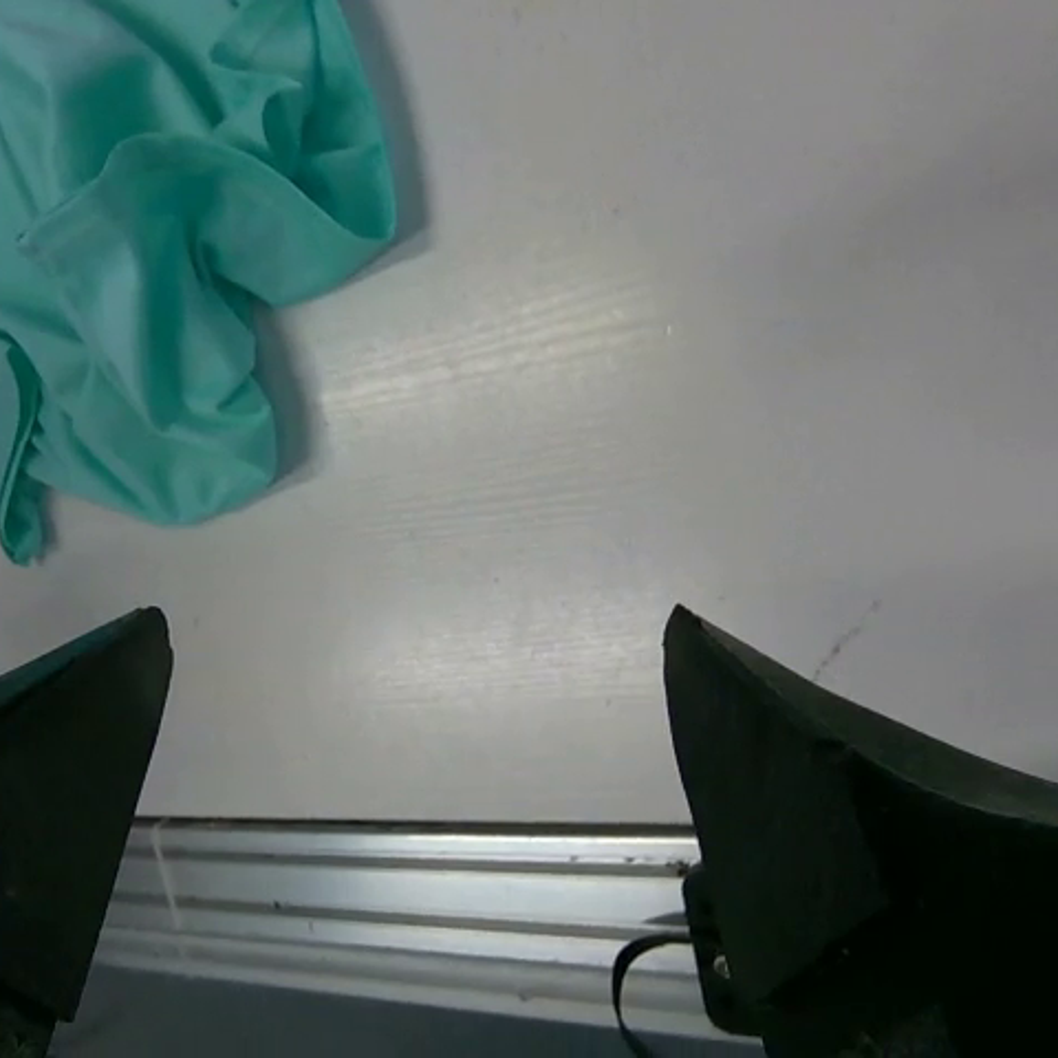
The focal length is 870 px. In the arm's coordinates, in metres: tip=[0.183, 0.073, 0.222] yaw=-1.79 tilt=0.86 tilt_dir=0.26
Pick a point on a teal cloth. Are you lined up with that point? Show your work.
Teal cloth: at (157, 199)
Spot straight below the gripper: (700, 502)
Gap right in the picture ≈ -0.211 m
Gap up in the picture ≈ 0.123 m
Picture right, in the arm's axes = (cos(yaw), sin(yaw)) = (cos(-1.79), sin(-1.79)) = (-0.217, -0.976)
Picture up, in the arm's axes = (-sin(yaw), cos(yaw)) = (0.976, -0.217)
Move = gap right × picture right + gap up × picture up = -0.211 × (-0.217, -0.976) + 0.123 × (0.976, -0.217) = (0.166, 0.179) m
New position = tip + move = (0.183, 0.073) + (0.166, 0.179) = (0.349, 0.252) m
Distance to move = √(0.166² + 0.179²) = 0.244 m
Lined up (within 0.02 m)? 0.244 ≥ 0.02, so no
